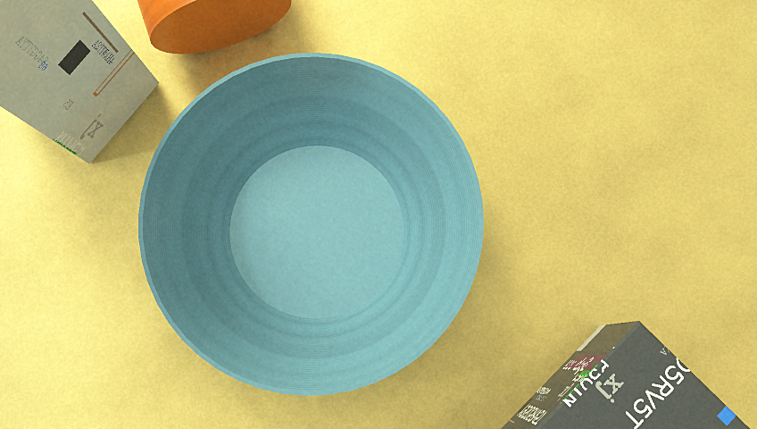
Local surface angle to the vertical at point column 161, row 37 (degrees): 0
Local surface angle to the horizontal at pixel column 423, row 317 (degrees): 51
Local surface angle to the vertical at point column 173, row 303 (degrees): 39
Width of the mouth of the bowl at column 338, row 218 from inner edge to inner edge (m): 0.10
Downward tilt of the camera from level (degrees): 82
